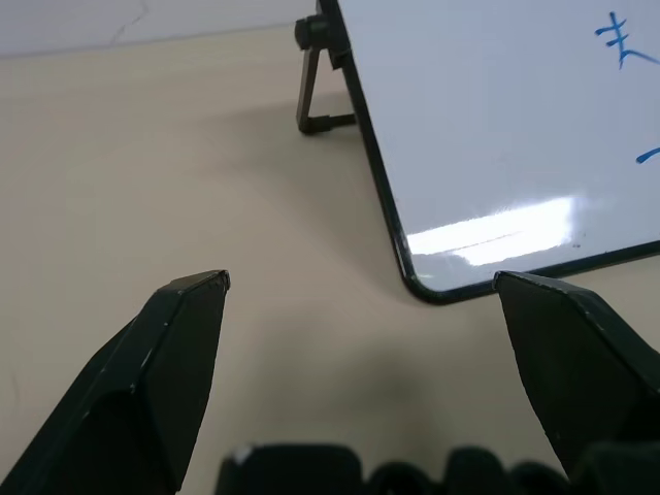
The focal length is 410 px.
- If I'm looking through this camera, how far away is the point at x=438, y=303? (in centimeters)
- 15.7cm
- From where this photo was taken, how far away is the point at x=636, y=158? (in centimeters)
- 17.4cm
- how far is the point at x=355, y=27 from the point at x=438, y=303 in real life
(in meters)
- 0.129m
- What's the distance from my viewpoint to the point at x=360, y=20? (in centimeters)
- 18.5cm
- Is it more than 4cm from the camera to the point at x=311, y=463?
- yes
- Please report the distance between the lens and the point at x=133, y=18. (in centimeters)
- 39.5cm
